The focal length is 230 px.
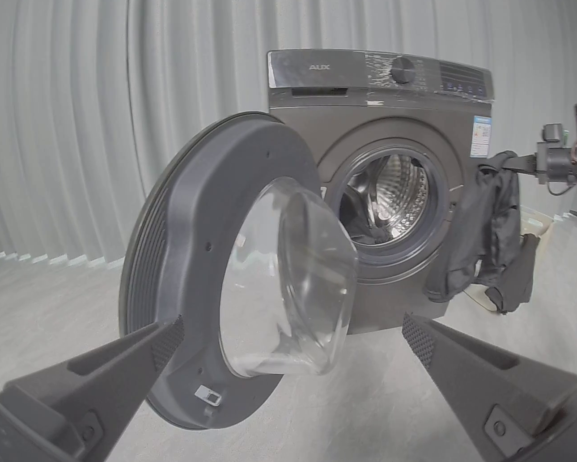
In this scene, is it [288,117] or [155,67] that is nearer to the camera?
[288,117]

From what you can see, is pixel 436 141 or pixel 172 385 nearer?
pixel 172 385

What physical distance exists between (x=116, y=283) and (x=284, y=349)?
3.970 feet

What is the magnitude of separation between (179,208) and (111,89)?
112.4 cm

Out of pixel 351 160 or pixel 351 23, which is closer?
pixel 351 160

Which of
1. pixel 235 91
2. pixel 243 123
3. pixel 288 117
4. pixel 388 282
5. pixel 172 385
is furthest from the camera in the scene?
pixel 235 91

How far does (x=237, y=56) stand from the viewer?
81.8cm

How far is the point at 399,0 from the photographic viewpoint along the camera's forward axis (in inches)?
27.43

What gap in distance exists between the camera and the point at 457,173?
0.528 meters

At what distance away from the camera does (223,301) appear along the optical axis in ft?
0.733

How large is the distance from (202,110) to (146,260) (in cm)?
95.2

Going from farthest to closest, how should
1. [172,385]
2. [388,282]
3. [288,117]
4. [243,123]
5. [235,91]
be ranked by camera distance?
1. [235,91]
2. [388,282]
3. [288,117]
4. [243,123]
5. [172,385]

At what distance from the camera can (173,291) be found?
0.564 feet

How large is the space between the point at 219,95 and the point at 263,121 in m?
0.809

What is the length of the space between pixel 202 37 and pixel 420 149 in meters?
0.951

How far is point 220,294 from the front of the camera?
214 mm

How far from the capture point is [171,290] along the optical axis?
6.77 inches

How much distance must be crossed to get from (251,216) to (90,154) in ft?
3.959

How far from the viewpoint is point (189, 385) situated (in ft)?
0.625

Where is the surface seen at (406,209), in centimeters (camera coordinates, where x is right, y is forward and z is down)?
(40.0, 73.9, -6.6)

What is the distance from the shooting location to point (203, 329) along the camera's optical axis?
19.8 centimetres

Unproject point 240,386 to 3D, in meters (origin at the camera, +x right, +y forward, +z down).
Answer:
(-0.060, 0.271, 0.202)

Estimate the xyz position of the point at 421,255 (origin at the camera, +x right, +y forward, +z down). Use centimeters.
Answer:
(39.1, 63.5, 7.9)
